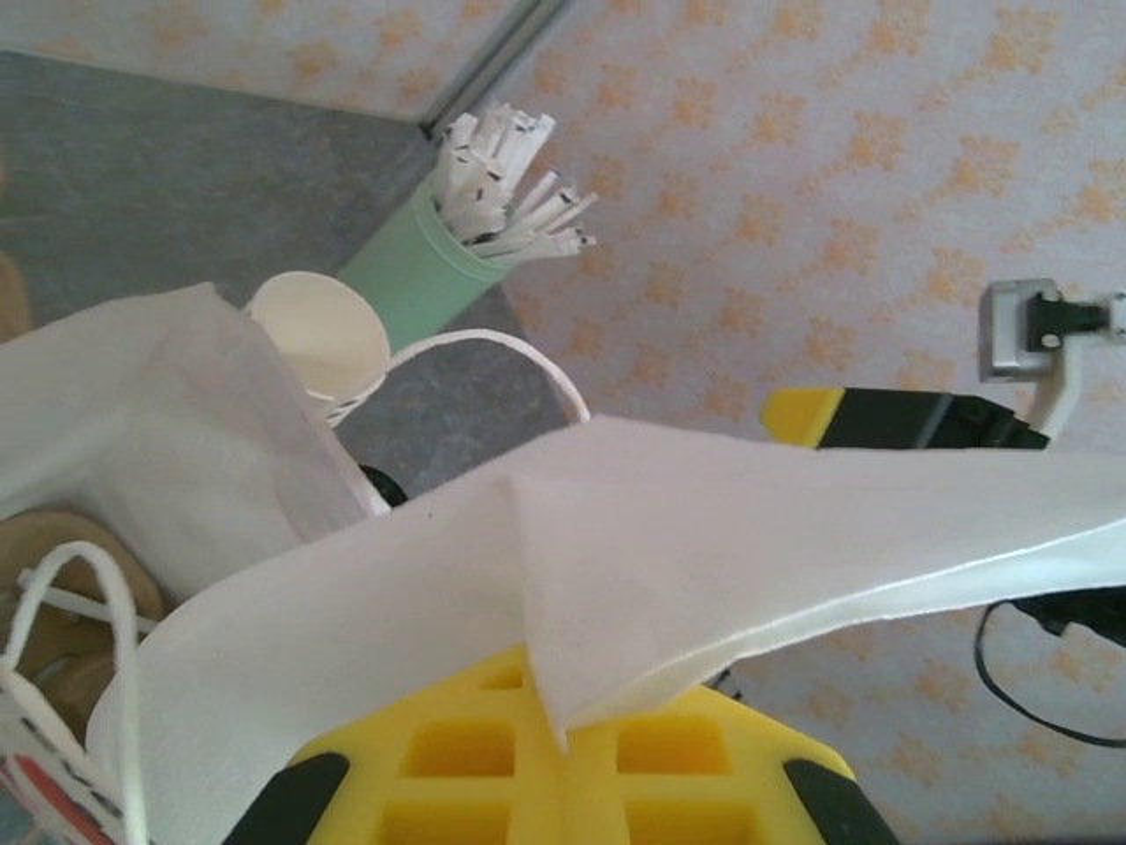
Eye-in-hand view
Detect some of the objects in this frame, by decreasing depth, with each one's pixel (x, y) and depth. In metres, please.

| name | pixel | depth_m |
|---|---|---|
| green cup | [414, 273] | 0.581 |
| white paper cup | [336, 345] | 0.427 |
| brown round object | [27, 539] | 0.376 |

